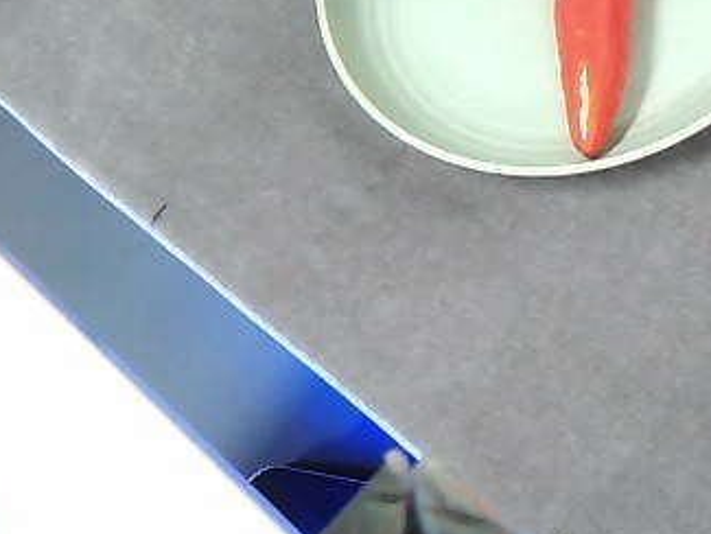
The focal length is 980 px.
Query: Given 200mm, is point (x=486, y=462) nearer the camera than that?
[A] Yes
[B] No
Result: [B]
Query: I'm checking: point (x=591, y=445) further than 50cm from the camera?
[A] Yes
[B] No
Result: [B]
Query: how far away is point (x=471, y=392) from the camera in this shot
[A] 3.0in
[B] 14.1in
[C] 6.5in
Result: [B]
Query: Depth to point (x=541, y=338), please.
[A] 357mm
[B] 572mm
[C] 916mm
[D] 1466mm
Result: [A]
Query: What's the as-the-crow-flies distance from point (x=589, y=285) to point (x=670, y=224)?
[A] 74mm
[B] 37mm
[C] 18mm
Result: [B]
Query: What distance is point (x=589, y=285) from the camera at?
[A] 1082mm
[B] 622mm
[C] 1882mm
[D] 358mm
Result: [D]
